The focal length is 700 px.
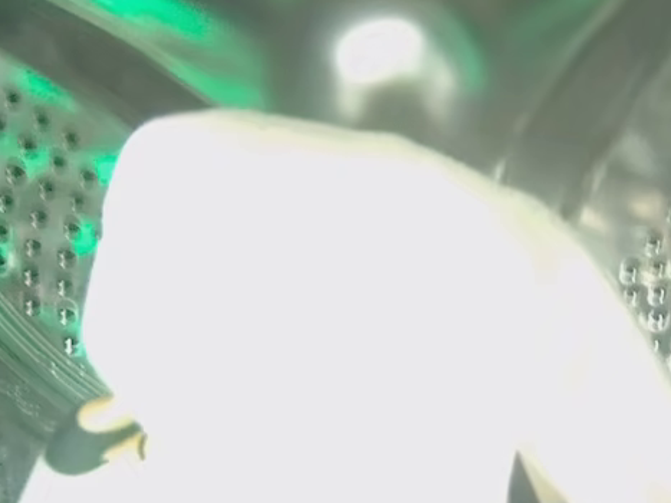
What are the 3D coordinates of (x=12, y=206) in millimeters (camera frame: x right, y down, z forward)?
(-153, -20, 365)

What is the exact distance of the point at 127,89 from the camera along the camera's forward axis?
0.336 metres

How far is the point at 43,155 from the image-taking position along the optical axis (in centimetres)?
35.5

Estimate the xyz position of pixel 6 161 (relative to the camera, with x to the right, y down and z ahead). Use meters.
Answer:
(-0.151, -0.040, 0.357)

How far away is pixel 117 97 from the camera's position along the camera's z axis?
0.338 metres

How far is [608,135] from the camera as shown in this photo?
32.1 cm

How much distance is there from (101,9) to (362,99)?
0.375ft

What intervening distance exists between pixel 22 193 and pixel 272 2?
153 millimetres

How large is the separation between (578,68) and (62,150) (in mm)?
239

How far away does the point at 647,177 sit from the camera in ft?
1.073

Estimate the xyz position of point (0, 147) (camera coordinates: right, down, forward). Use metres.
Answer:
(-0.153, -0.047, 0.354)

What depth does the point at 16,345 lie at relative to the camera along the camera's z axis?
0.382 metres

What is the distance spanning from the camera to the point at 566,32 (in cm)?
30.5

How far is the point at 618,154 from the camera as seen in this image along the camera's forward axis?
32.4 centimetres

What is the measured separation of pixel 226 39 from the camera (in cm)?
31.9
